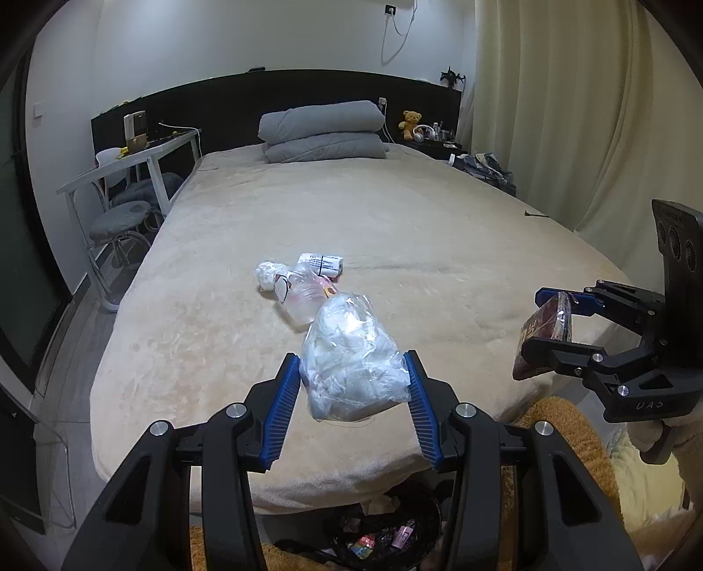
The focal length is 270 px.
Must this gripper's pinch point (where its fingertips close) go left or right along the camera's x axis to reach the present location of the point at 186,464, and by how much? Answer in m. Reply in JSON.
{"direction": "left", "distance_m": 0.052}

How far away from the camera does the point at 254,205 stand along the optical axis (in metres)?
0.758

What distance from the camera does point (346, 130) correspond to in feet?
4.187

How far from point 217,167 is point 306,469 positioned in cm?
147.1

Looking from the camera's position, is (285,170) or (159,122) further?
(159,122)

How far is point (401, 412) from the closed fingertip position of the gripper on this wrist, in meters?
0.222

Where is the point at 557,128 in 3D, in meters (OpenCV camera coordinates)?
(1.212, -0.977, 1.028)

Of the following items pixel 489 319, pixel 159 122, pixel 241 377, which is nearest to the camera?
pixel 241 377

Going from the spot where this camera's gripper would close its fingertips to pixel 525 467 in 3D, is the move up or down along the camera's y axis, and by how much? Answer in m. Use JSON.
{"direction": "down", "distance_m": 0.018}

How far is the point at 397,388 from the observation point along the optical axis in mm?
102

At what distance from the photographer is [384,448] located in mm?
280

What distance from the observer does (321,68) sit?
147.2 cm

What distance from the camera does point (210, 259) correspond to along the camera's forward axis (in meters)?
0.516

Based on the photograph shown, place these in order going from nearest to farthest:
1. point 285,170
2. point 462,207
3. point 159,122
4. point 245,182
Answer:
1. point 462,207
2. point 245,182
3. point 285,170
4. point 159,122

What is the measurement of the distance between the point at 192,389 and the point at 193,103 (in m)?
1.950

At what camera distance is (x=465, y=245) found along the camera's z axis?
627 millimetres

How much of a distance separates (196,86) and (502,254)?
2.046m

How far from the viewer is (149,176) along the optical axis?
57.60 inches

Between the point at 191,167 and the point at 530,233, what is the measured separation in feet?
6.760

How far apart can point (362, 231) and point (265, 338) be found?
369 mm

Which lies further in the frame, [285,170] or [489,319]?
[285,170]

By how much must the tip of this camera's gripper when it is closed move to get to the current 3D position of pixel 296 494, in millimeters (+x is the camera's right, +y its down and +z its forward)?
(-64, 194, 111)

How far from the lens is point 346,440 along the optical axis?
0.920 feet

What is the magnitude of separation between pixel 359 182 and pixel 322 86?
1.252 metres

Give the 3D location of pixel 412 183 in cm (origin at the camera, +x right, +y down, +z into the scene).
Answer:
(24.4, -44.7, 102.0)

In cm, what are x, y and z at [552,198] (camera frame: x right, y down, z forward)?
(121.5, -57.8, 124.7)

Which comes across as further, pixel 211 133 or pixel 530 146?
pixel 211 133
